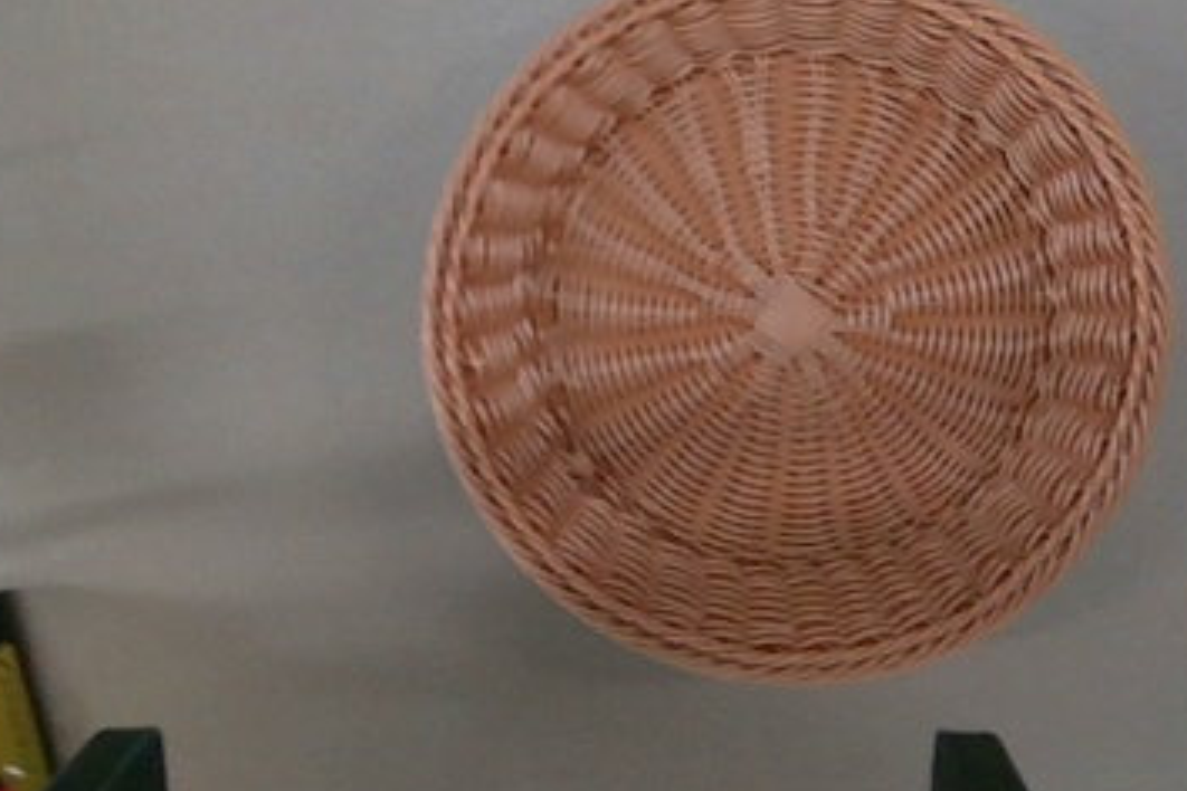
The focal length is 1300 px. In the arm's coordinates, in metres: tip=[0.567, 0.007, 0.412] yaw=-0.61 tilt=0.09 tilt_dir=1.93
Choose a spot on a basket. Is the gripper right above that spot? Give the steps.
Basket: at (799, 310)
Spot straight below the gripper: (693, 350)
Error right in the picture ≈ 0.045 m
Error up in the picture ≈ 0.017 m
Picture right, in the arm's axes = (cos(yaw), sin(yaw)) = (cos(-0.61), sin(-0.61)) = (0.820, -0.573)
Picture up, in the arm's axes = (-sin(yaw), cos(yaw)) = (0.573, 0.820)
Move = error right * picture right + error up * picture up = 0.045 * (0.820, -0.573) + 0.017 * (0.573, 0.820) = (0.047, -0.012) m
Goal = tip + move = (0.567, 0.007) + (0.047, -0.012) = (0.614, -0.005) m
Distance to move = sqrt(0.047^2 + (-0.012)^2) = 0.049 m
Lined up (within 0.02 m)? 0.049 >= 0.02, so no
